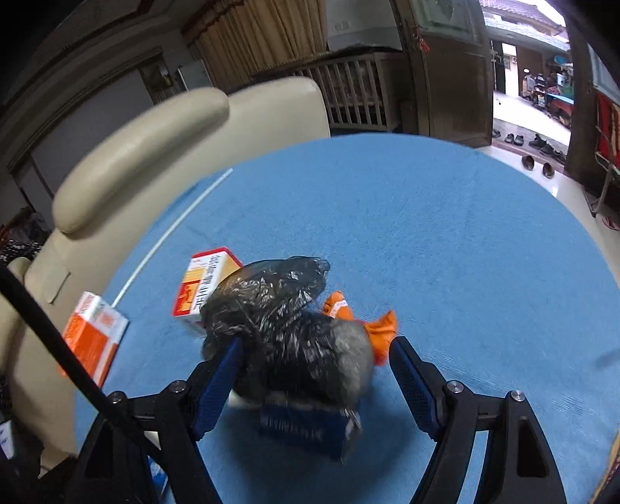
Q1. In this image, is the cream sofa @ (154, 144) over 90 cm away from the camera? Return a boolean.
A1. false

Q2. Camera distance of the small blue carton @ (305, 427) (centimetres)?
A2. about 11.9 cm

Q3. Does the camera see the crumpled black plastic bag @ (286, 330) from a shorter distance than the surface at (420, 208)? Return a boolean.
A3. true

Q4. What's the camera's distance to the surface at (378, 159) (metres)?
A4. about 0.386 m

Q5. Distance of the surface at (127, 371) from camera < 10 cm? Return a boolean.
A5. false

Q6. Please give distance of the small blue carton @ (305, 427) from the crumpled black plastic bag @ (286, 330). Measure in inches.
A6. about 2.5 in

